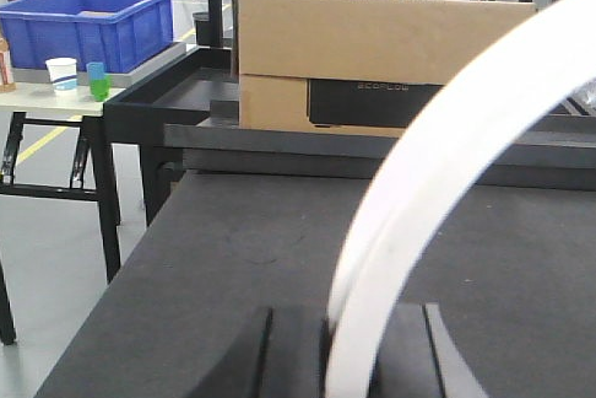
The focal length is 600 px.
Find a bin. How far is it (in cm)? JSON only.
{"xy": [80, 23], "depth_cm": 149.9}
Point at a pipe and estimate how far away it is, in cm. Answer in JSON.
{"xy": [473, 140], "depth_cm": 8.3}
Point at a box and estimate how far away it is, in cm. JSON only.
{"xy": [375, 59], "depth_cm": 95.0}
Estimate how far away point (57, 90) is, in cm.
145.9
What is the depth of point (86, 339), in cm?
63.0
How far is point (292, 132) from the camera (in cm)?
96.5
